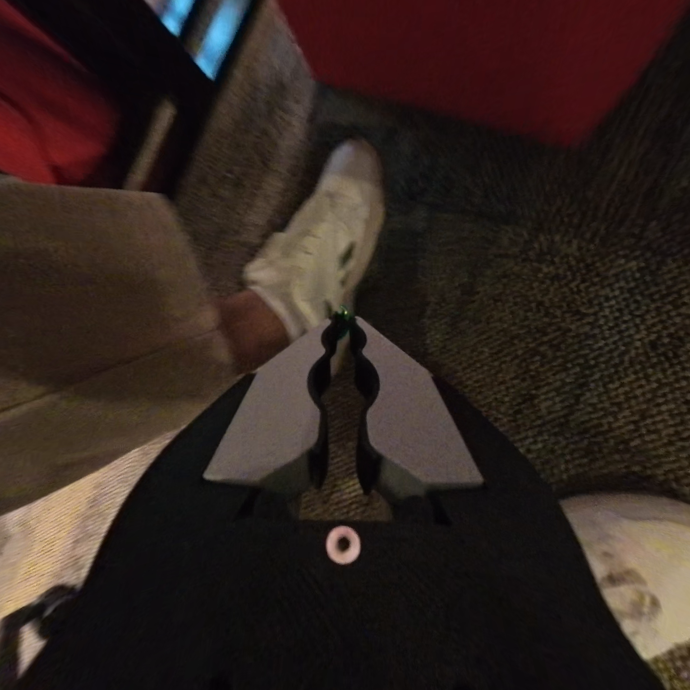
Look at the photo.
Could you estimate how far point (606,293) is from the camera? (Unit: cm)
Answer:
28.0 centimeters.
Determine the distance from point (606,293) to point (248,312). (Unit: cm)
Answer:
34.0 centimeters.
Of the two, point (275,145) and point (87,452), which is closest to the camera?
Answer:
Point (87,452).
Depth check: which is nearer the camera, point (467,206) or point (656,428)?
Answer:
Point (656,428).
